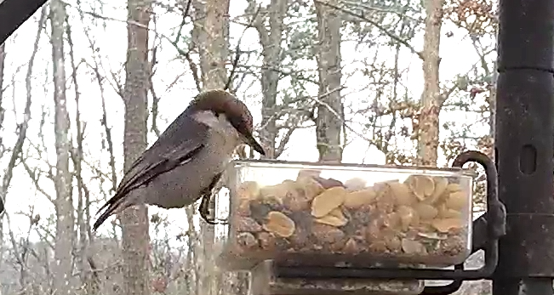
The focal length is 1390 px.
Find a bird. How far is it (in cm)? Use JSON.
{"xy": [186, 157], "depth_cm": 69.9}
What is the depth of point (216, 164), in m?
0.68
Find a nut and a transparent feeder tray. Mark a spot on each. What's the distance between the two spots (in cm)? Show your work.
Nut: pixel (328, 201), depth ≈ 60.7 cm
Transparent feeder tray: pixel (345, 216), depth ≈ 60.6 cm
Difference in the image plane ≈ 1.0 cm
Depth difference = 60.7 − 60.6 = 0.1 cm
Straight-line distance = √(difference in the image plane² + depth difference²) = √(1.0² + 0.1²) = 1.0 cm
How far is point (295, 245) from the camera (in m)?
0.60
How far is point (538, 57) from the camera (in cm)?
64.7
